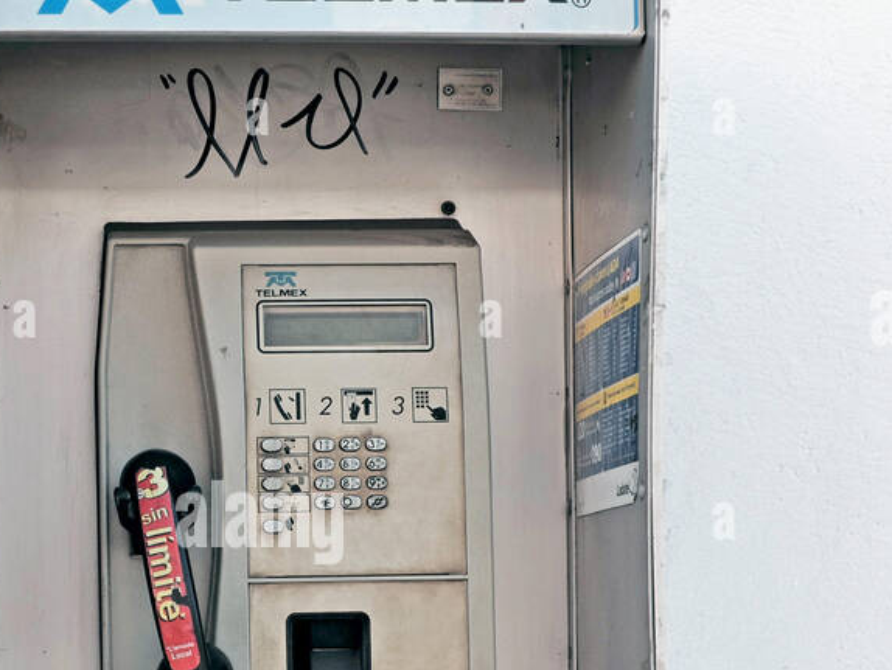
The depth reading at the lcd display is 1.4 m.
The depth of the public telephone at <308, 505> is 1.3 m.
